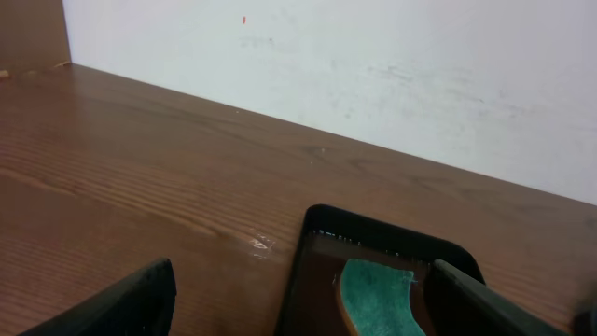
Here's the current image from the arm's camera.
For alignment with the teal sponge at column 378, row 294, how should the TCP move sideways and vertically in the tool frame? (in cm) No need to be exact. Return JSON. Use signs: + is left and down. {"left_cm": -7, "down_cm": 15}
Is the small rectangular black tray at column 392, row 234 found on the right side of the jaws from the camera's view? Return JSON. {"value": true}
How far to go forward till I'm level with the small rectangular black tray at column 392, row 234? (in cm) No need to be exact. Return JSON. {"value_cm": 20}
What distance is the teal sponge at column 378, row 294 from the camera at? (in cm) No need to be exact. Return JSON. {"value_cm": 27}
